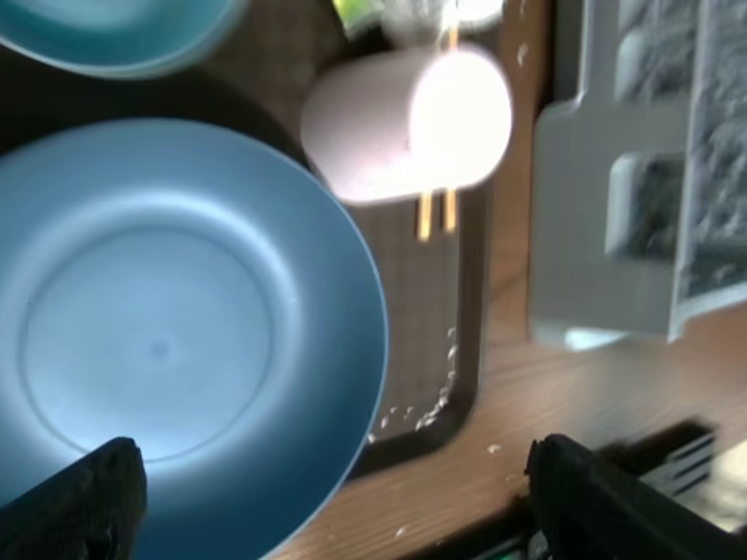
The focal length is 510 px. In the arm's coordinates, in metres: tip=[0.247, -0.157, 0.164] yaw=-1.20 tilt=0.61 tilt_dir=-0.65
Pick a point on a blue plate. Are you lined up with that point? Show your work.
Blue plate: pixel (129, 293)
Spot straight below the gripper: (146, 306)
Offset right in the picture ≈ -0.008 m
Offset up in the picture ≈ 0.007 m
Picture right, in the arm's axes = (cos(yaw), sin(yaw)) = (cos(-1.20), sin(-1.20)) = (0.362, -0.932)
Picture up, in the arm's axes = (-sin(yaw), cos(yaw)) = (0.932, 0.362)
Move = offset right × picture right + offset up × picture up = -0.008 × (0.362, -0.932) + 0.007 × (0.932, 0.362) = (0.004, 0.010) m
Target = tip + move = (0.247, -0.157) + (0.004, 0.010) = (0.251, -0.147) m
Distance to move = √(0.004² + 0.010²) = 0.011 m
Lined up (within 0.02 m)? 0.011 < 0.02, so yes
